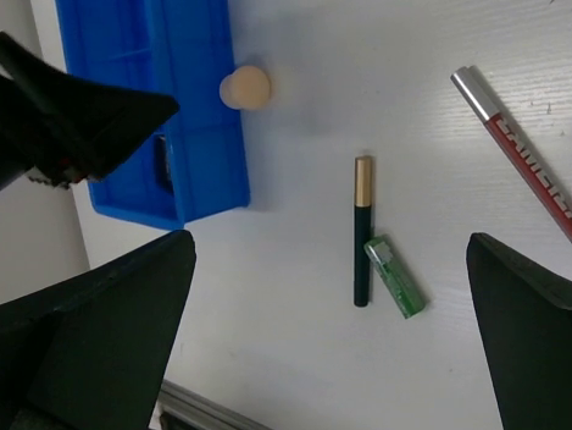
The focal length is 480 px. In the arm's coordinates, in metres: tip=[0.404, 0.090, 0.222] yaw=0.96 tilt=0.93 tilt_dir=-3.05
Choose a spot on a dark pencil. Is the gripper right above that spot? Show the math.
Dark pencil: at (361, 233)
Where the gripper would land: (550, 159)
Offset right in the picture ≈ -0.142 m
Offset up in the picture ≈ -0.078 m
Picture right, in the arm's axes = (cos(yaw), sin(yaw)) = (cos(0.96), sin(0.96)) = (0.574, 0.819)
Picture up, in the arm's axes = (-sin(yaw), cos(yaw)) = (-0.819, 0.574)
Move = offset right · picture right + offset up · picture up = -0.142 · (0.574, 0.819) + (-0.078) · (-0.819, 0.574) = (-0.018, -0.161) m
Target = tip + move = (0.404, 0.090) + (-0.018, -0.161) = (0.386, -0.071) m
Distance to move = √((-0.018)² + (-0.161)²) = 0.162 m
Lined up (within 0.02 m)? 0.162 ≥ 0.02, so no
